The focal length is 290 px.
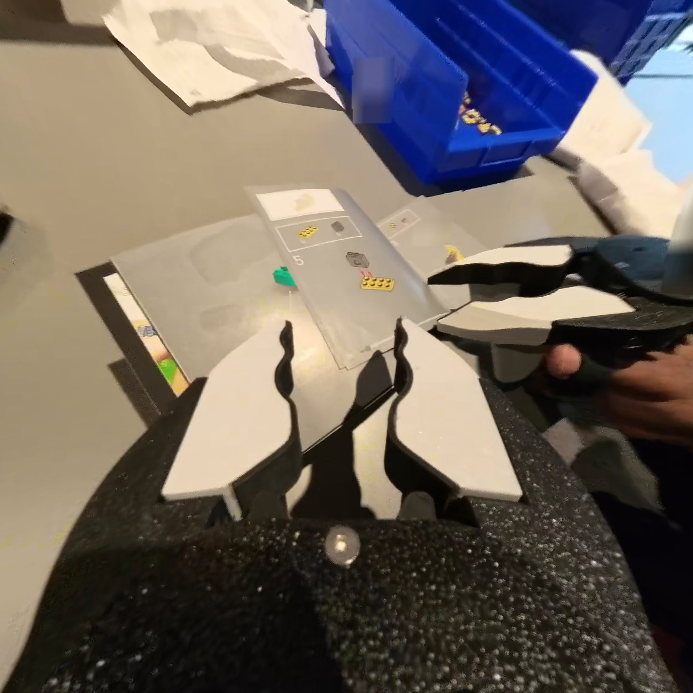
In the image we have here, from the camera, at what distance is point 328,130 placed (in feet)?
1.148

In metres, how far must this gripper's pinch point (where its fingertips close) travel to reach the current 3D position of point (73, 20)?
0.523

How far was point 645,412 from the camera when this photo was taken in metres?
0.179

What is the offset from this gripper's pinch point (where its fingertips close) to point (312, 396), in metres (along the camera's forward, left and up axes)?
(0.003, 0.016, -0.036)

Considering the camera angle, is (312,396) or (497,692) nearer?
(497,692)

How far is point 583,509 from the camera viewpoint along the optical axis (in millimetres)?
58

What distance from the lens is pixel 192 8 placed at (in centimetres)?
30.6

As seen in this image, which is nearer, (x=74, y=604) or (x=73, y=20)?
(x=74, y=604)

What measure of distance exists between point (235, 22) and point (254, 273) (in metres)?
0.347

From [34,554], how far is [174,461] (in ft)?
0.514

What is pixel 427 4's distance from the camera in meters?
0.422

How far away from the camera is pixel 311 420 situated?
14.2cm

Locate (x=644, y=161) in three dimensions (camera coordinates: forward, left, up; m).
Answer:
(0.402, -0.413, 0.256)

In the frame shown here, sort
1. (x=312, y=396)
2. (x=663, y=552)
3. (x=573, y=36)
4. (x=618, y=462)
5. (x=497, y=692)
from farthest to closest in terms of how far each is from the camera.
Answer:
1. (x=573, y=36)
2. (x=618, y=462)
3. (x=663, y=552)
4. (x=312, y=396)
5. (x=497, y=692)

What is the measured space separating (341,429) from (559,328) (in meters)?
0.140

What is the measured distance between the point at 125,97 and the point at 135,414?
0.337m

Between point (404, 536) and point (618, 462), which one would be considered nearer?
point (404, 536)

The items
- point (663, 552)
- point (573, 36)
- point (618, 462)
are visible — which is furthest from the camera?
point (573, 36)

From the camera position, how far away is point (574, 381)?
0.163 metres

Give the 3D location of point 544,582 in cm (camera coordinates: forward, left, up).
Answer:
(4.5, -3.1, -3.7)

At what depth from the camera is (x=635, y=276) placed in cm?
15.7

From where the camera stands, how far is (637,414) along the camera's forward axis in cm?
18.4

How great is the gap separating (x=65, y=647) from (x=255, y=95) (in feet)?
1.531

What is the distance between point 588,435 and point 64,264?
1.424ft

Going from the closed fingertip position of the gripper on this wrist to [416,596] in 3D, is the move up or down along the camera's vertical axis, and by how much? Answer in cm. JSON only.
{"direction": "down", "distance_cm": 4.8}

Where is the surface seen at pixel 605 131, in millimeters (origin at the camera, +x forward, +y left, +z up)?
(411, -367, 304)

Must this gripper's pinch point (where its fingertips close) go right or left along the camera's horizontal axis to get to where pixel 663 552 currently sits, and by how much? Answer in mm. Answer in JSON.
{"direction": "right", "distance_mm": 237}
